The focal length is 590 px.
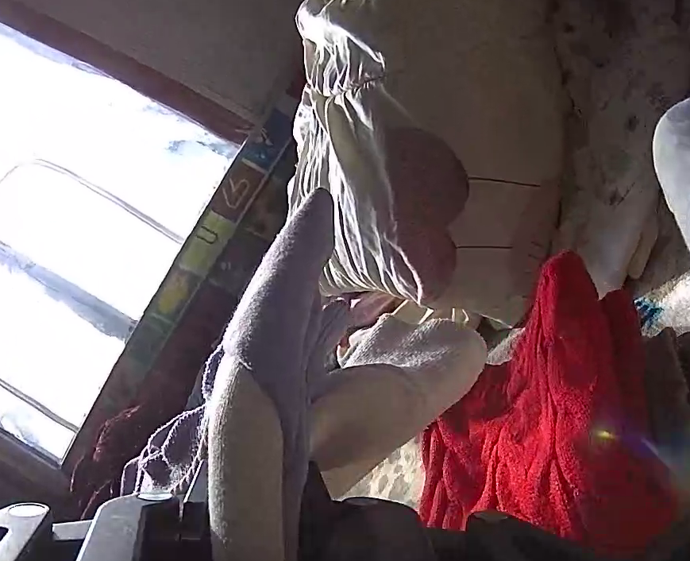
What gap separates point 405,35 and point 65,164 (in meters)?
1.35

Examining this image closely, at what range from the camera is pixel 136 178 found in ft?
5.36

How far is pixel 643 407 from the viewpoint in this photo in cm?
27.3

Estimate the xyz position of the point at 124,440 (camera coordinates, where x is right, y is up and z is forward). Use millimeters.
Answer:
(-545, -397, 1362)

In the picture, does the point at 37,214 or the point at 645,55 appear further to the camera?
the point at 37,214

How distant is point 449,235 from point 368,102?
0.557 ft

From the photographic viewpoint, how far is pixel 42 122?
157.7 cm

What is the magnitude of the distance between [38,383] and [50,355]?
0.404ft

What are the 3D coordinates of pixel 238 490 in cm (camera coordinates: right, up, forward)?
(-1.5, -3.1, 8.1)

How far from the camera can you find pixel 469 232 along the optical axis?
593 mm

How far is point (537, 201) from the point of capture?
58.3cm

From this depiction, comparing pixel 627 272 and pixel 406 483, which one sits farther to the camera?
pixel 406 483

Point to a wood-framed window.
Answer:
(11,210)

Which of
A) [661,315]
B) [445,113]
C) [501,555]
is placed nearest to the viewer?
[501,555]

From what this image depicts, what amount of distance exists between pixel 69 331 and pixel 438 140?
153.2 cm

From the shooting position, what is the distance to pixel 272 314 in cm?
9.3

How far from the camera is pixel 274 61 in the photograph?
1541 mm

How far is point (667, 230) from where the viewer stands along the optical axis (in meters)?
0.45
